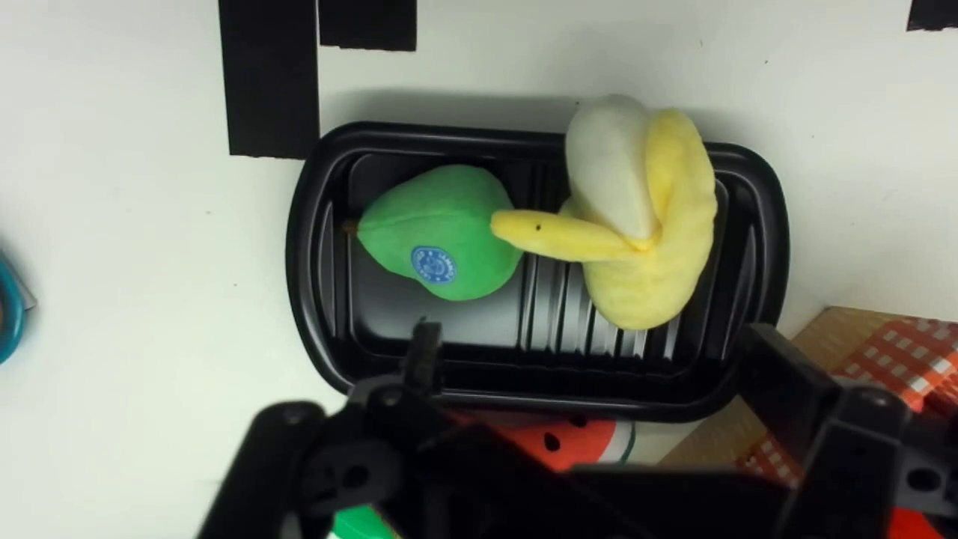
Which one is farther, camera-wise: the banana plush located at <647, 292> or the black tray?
The black tray.
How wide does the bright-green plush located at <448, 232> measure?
About 0.072 metres.
